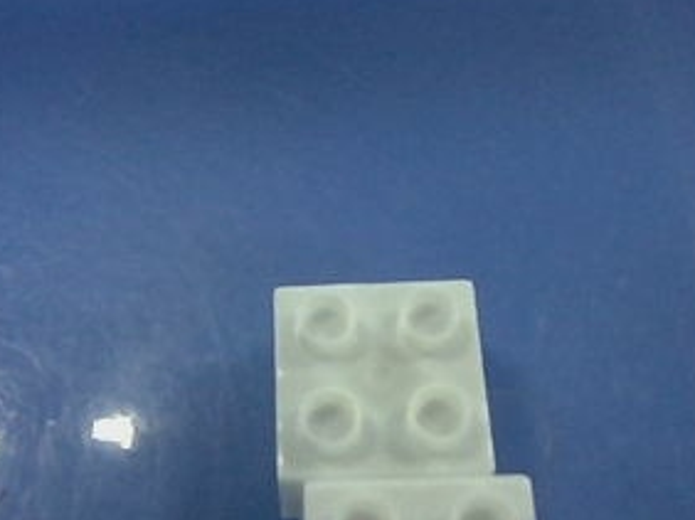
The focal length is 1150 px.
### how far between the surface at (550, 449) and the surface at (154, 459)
About 6.6 cm.

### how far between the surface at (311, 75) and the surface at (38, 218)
About 6.1 cm.

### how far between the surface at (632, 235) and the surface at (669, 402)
About 3.3 cm.

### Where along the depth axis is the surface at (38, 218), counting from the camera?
About 21.3 cm.

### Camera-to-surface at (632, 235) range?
About 21.4 cm.

